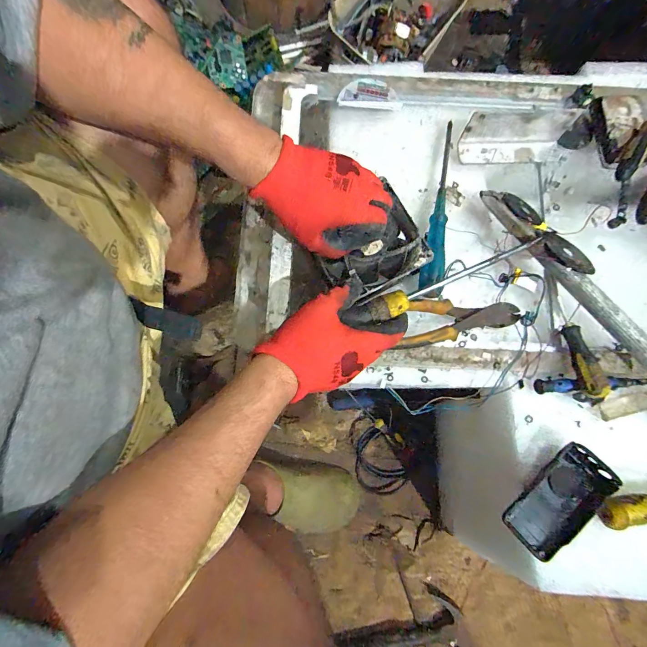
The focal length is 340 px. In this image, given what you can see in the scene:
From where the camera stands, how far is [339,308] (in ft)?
1.09

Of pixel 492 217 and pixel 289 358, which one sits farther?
pixel 492 217

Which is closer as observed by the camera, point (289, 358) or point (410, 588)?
point (289, 358)

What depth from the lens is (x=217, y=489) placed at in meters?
0.24

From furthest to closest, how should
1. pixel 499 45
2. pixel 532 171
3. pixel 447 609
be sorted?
pixel 499 45, pixel 447 609, pixel 532 171

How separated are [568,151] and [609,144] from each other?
0.156 ft

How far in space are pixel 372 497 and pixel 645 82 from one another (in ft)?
2.58

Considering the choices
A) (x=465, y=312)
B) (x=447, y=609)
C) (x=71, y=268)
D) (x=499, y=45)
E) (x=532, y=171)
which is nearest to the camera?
(x=71, y=268)

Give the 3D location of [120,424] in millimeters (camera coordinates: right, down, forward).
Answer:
(-171, 85, 283)

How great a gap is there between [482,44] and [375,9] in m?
0.36

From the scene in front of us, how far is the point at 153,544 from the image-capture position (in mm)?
206

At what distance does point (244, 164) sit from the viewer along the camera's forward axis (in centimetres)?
30.1

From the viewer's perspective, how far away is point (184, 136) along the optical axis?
29.1cm

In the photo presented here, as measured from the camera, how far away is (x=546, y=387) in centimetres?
40.0

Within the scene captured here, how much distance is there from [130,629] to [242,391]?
0.15 meters

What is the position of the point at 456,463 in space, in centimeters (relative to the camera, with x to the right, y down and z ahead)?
(24.0, 25.4, 60.9)

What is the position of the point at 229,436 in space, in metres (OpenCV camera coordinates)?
(-0.071, 0.086, 0.255)

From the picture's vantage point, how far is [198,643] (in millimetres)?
202

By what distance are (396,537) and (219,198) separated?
31.98 inches

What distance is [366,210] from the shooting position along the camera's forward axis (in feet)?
1.07

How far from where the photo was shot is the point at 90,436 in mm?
255

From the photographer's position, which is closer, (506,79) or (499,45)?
(506,79)

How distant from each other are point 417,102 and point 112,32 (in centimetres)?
37.3
